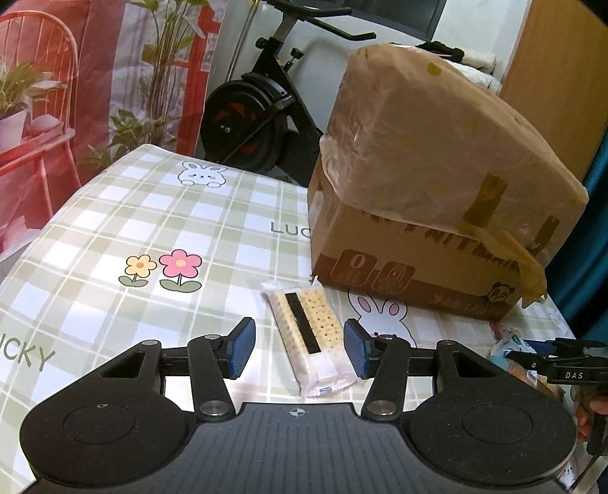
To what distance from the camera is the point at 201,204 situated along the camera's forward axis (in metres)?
0.345

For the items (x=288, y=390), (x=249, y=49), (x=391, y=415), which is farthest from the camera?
(x=249, y=49)

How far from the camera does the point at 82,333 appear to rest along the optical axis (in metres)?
0.173

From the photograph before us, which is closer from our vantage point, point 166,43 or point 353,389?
point 353,389

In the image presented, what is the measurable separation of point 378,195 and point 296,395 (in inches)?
6.66

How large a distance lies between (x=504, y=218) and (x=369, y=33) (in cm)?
123.5

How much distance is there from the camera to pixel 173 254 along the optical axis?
270 millimetres

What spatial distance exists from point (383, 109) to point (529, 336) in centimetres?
45.7

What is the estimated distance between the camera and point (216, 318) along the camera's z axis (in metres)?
0.232

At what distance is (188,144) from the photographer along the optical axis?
94.9 centimetres

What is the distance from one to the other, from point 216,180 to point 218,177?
0.011 m

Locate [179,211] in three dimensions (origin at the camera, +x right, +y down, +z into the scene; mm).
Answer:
(-149, -53, 322)

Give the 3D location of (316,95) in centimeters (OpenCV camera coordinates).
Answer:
(8.9, -84.7, 133.0)

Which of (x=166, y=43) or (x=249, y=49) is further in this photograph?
(x=249, y=49)

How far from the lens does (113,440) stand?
0.040 metres

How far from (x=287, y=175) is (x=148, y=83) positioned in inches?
29.79

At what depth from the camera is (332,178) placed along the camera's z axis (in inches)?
9.72

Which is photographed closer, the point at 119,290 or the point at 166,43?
the point at 119,290

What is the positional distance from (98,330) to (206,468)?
208 mm

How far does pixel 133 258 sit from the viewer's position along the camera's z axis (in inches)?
9.81

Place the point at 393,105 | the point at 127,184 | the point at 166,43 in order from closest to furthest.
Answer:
the point at 393,105 → the point at 127,184 → the point at 166,43

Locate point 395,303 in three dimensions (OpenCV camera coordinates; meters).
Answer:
(0.105, 0.054, 0.293)

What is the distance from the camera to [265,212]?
368 millimetres
